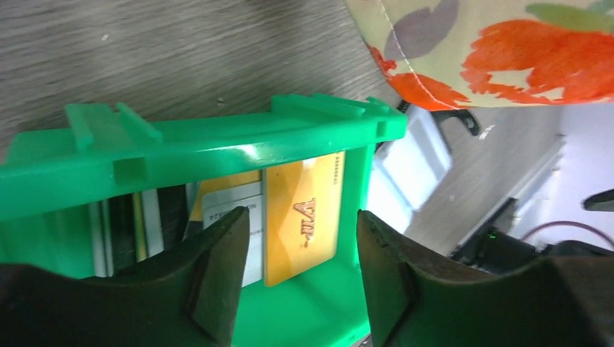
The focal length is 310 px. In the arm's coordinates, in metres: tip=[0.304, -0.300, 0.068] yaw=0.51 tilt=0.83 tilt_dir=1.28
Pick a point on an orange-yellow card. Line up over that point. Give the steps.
Orange-yellow card: pixel (303, 182)
Spot straight below the gripper: (279, 200)
Error right in the picture ~ 0.015 m
Error up in the picture ~ 0.006 m
Picture right, in the arm's axes = (cos(yaw), sin(yaw)) = (cos(0.51), sin(0.51)) = (0.873, 0.488)
Picture up, in the arm's axes = (-sin(yaw), cos(yaw)) = (-0.488, 0.873)
Move = error right * picture right + error up * picture up = 0.015 * (0.873, 0.488) + 0.006 * (-0.488, 0.873) = (0.010, 0.013) m
Target = tip + move = (0.304, -0.300) + (0.010, 0.013) = (0.314, -0.287) m
Distance to move = sqrt(0.010**2 + 0.013**2) = 0.016 m
Already lined up (within 0.02 m)? 0.016 < 0.02, so yes
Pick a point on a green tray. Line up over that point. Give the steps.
Green tray: pixel (118, 155)
Spot straight below the gripper: (279, 200)
Error right in the picture ~ -0.072 m
Error up in the picture ~ 0.045 m
Picture right, in the arm's axes = (cos(yaw), sin(yaw)) = (cos(0.51), sin(0.51)) = (0.873, 0.488)
Picture up, in the arm's axes = (-sin(yaw), cos(yaw)) = (-0.488, 0.873)
Move = error right * picture right + error up * picture up = -0.072 * (0.873, 0.488) + 0.045 * (-0.488, 0.873) = (-0.085, 0.004) m
Target = tip + move = (0.304, -0.300) + (-0.085, 0.004) = (0.219, -0.296) m
Distance to move = sqrt((-0.085)**2 + 0.004**2) = 0.085 m
Already lined up (within 0.02 m)? 0.085 >= 0.02, so no
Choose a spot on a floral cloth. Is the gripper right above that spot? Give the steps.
Floral cloth: pixel (468, 53)
Spot straight below the gripper: (279, 200)
Error right in the picture ~ 0.022 m
Error up in the picture ~ 0.070 m
Picture right, in the arm's axes = (cos(yaw), sin(yaw)) = (cos(0.51), sin(0.51)) = (0.873, 0.488)
Picture up, in the arm's axes = (-sin(yaw), cos(yaw)) = (-0.488, 0.873)
Move = error right * picture right + error up * picture up = 0.022 * (0.873, 0.488) + 0.070 * (-0.488, 0.873) = (-0.015, 0.072) m
Target = tip + move = (0.304, -0.300) + (-0.015, 0.072) = (0.289, -0.228) m
Distance to move = sqrt((-0.015)**2 + 0.072**2) = 0.074 m
Lined up (within 0.02 m)? 0.074 >= 0.02, so no
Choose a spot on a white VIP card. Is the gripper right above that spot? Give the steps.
White VIP card: pixel (210, 213)
Spot straight below the gripper: (279, 200)
Error right in the picture ~ -0.035 m
Error up in the picture ~ 0.000 m
Picture right, in the arm's axes = (cos(yaw), sin(yaw)) = (cos(0.51), sin(0.51)) = (0.873, 0.488)
Picture up, in the arm's axes = (-sin(yaw), cos(yaw)) = (-0.488, 0.873)
Move = error right * picture right + error up * picture up = -0.035 * (0.873, 0.488) + 0.000 * (-0.488, 0.873) = (-0.031, -0.017) m
Target = tip + move = (0.304, -0.300) + (-0.031, -0.017) = (0.273, -0.317) m
Distance to move = sqrt((-0.031)**2 + (-0.017)**2) = 0.035 m
Lined up (within 0.02 m)? 0.035 >= 0.02, so no
